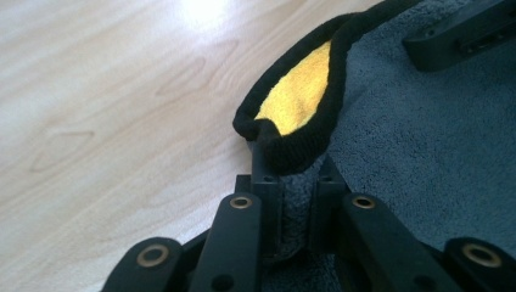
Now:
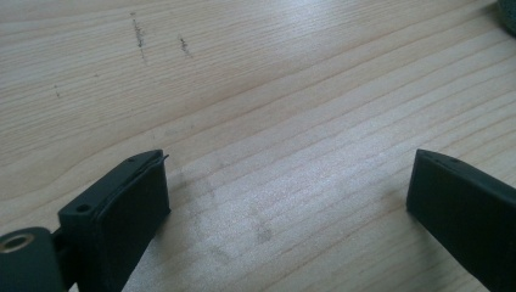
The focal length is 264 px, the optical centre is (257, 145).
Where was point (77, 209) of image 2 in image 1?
on the gripper
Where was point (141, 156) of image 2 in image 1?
on the gripper
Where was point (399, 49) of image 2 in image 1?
out of view
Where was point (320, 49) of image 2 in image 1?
out of view
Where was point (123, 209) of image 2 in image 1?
on the gripper
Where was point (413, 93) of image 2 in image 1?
out of view
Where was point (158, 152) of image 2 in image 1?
on the gripper
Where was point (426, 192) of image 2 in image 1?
on the gripper
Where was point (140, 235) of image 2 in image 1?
on the gripper
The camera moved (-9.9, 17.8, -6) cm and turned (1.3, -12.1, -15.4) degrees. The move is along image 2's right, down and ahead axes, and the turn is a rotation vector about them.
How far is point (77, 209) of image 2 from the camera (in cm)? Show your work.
Match in image 1: it moves with the camera, so can't triangulate
Estimated depth ≈ 5.6 cm
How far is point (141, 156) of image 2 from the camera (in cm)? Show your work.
Match in image 1: it moves with the camera, so can't triangulate
Estimated depth ≈ 8.0 cm
